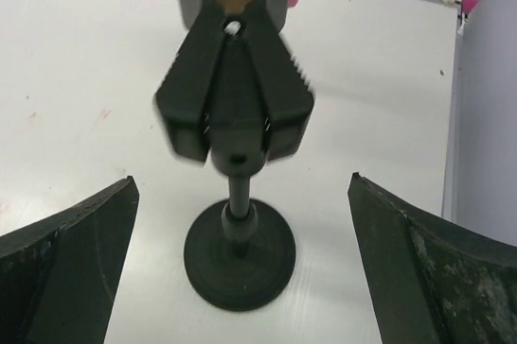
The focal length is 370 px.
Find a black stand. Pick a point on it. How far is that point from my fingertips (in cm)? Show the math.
Where the fingertips would meet: pixel (243, 186), depth ≈ 14.9 cm
Black stand: pixel (235, 99), depth ≈ 9.2 cm
Forward = object depth - fingertip depth = 9.2 - 14.9 = -5.7 cm
Right of the fingertips ≈ 0.0 cm
Down from the fingertips ≈ -2.9 cm
Straight-line distance = √(forward² + right² + down²) = √((-5.7)² + 0.0² + (-2.9)²) = 6.4 cm
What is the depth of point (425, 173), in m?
0.415
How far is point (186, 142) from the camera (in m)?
0.095
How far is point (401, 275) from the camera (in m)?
0.097
